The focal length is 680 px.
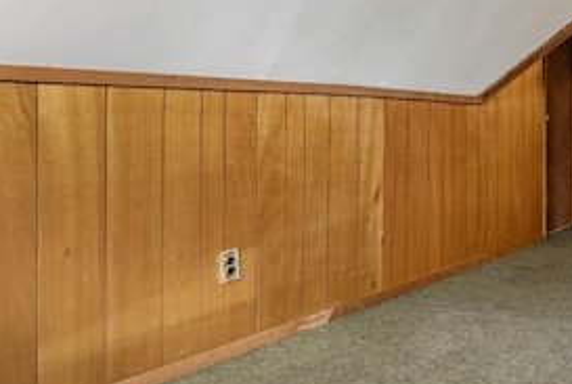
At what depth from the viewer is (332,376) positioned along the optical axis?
2.23 meters

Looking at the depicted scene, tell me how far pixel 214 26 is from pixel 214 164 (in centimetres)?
49

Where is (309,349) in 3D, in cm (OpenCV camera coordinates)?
(10, 55, 250)

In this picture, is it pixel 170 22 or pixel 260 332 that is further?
pixel 260 332

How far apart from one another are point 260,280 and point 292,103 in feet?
2.15

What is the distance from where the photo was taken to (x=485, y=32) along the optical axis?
9.82ft

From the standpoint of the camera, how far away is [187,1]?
6.37ft

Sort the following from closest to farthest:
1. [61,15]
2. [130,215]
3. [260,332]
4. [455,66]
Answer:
[61,15], [130,215], [260,332], [455,66]

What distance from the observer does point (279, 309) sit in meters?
2.62

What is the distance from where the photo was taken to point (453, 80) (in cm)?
327

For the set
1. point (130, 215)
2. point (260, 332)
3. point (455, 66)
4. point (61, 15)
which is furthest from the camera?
point (455, 66)

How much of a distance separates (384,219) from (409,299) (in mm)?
378

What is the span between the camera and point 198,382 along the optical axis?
2.25 meters

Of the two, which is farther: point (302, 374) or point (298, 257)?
point (298, 257)

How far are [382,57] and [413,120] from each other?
0.53 meters

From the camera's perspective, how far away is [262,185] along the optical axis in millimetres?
2519

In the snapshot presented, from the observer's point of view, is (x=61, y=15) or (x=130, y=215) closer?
(x=61, y=15)

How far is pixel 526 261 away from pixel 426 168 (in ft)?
3.12

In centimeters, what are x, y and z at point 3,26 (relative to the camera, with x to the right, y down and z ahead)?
(-67, -41, 175)

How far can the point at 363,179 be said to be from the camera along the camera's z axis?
115 inches

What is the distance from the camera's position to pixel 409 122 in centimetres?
313

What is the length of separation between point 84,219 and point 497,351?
141 centimetres

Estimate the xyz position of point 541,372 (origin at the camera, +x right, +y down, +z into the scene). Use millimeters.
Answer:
(823, 577, 2147)
